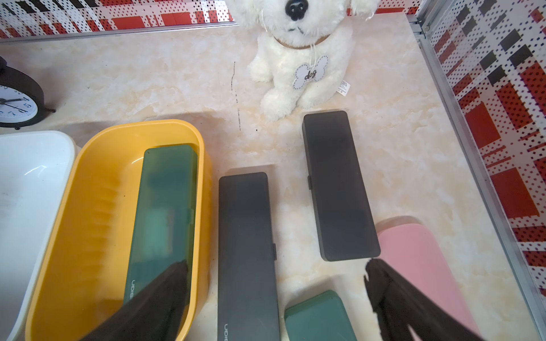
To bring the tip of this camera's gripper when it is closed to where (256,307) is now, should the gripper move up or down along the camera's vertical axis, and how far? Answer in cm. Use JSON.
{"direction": "down", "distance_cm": 9.7}

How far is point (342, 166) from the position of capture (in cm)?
26.9

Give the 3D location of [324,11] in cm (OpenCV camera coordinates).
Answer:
(4.6, -13.5, 17.7)

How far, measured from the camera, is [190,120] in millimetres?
335

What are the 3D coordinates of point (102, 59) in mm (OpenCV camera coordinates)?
(-356, -208, 394)

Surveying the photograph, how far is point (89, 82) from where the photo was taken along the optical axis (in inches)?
14.69

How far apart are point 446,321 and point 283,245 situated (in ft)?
0.685

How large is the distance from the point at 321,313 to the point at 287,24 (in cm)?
27.9

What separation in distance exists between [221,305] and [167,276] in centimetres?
17.0

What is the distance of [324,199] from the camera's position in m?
0.253

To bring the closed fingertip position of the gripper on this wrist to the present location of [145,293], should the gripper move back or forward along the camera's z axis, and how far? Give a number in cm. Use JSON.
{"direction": "back", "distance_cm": 2.3}

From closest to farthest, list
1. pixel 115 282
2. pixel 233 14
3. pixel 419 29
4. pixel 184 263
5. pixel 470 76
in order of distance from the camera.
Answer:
1. pixel 184 263
2. pixel 233 14
3. pixel 115 282
4. pixel 470 76
5. pixel 419 29

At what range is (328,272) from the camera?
24.7 cm

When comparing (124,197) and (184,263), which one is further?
(124,197)

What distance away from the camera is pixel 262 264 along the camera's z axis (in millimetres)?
230

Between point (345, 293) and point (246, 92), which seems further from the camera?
point (246, 92)

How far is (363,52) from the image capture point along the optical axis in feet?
1.225

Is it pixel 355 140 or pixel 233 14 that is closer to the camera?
pixel 233 14

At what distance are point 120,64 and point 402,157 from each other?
550 millimetres

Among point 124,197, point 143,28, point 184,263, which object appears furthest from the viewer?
point 143,28

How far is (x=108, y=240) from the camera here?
0.861 feet

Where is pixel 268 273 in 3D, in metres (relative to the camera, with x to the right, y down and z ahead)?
(-0.008, 0.117, 0.226)

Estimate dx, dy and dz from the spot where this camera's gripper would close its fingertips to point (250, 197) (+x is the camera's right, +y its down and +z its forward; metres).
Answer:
(-0.033, -0.013, 0.162)

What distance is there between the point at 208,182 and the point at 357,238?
0.202 m

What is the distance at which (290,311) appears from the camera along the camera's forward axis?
221mm

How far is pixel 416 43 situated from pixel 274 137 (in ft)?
1.115

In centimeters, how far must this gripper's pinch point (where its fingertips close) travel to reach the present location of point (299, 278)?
17.4
